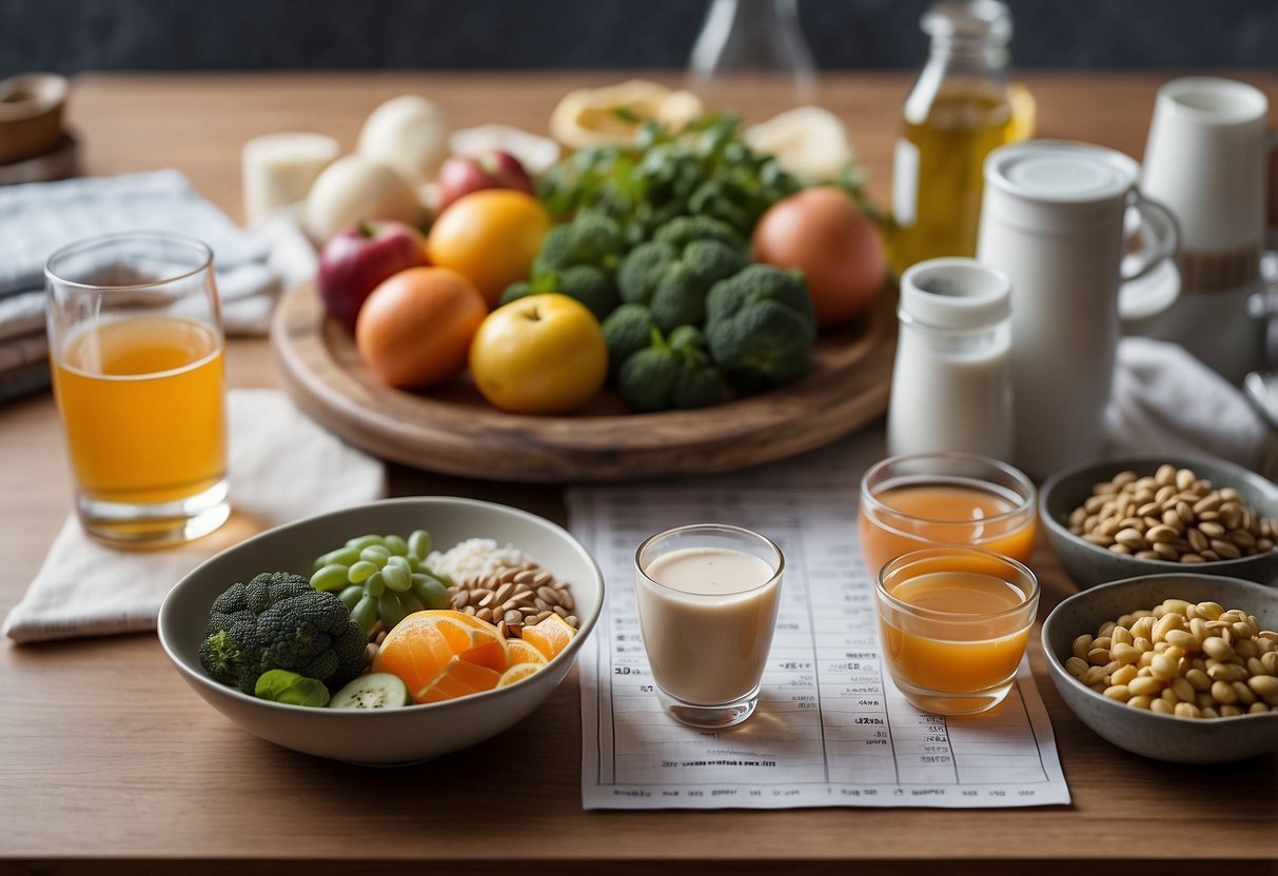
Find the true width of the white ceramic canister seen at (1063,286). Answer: roughly 0.089 m
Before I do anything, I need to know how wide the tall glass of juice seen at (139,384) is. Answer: I'd estimate 0.077 m.
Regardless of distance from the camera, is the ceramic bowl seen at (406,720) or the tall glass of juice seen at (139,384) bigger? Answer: It's the ceramic bowl.
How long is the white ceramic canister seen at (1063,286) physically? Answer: About 0.157 m.
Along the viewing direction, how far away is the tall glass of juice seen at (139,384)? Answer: Estimated at 0.912 m.
